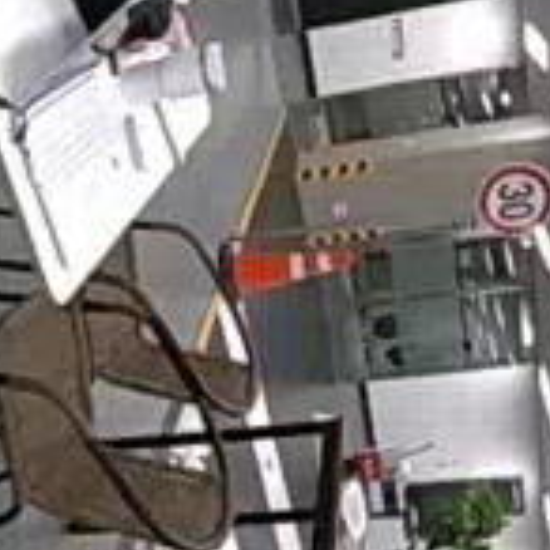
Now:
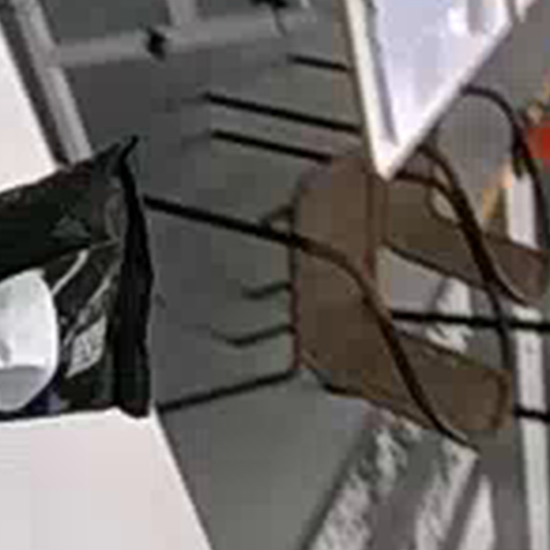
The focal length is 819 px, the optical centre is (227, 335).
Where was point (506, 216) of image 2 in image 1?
[224, 340]
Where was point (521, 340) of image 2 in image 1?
[260, 455]
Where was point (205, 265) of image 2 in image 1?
out of view
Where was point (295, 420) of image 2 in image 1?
out of view
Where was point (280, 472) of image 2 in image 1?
out of view
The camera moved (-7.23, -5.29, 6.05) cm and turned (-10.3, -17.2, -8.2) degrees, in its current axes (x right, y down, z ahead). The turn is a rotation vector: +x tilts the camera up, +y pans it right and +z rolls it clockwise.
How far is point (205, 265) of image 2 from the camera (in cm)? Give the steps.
In image 1: out of view, so can't triangulate
Depth ≈ 203.1 cm
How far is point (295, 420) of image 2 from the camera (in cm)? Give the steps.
In image 1: out of view, so can't triangulate
Depth ≈ 253.2 cm
